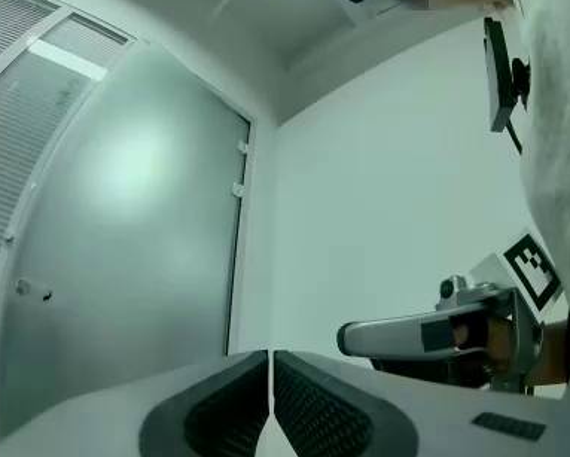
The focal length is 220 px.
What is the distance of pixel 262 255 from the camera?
1195 millimetres

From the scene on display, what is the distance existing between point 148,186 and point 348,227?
2.961 feet

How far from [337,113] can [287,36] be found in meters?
1.525

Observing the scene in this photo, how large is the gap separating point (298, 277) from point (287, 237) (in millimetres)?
247

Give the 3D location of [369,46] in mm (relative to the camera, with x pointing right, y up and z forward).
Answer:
(771, 1621, 1667)

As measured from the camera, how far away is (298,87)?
2090 millimetres

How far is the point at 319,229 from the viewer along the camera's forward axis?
1.141 metres

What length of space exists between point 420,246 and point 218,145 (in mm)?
1104

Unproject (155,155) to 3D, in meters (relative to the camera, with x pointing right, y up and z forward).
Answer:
(-0.564, 0.330, 0.881)

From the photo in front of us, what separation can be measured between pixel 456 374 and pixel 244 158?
1354 millimetres

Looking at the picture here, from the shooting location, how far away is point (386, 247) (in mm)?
896

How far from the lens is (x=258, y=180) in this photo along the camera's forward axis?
1332 mm

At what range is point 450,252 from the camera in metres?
0.730

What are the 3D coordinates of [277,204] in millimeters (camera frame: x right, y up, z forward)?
(-46, 150, 1403)

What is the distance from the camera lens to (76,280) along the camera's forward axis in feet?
1.798

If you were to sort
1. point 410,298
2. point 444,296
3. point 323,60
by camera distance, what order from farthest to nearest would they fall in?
1. point 323,60
2. point 410,298
3. point 444,296

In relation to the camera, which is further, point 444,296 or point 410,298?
point 410,298

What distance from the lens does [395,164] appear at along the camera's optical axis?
0.992 metres

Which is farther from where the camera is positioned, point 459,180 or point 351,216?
point 351,216

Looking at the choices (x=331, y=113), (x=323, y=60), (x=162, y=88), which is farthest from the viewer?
(x=323, y=60)

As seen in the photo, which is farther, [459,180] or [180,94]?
[180,94]

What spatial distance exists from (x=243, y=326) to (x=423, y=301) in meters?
0.766

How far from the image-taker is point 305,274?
109.3 centimetres
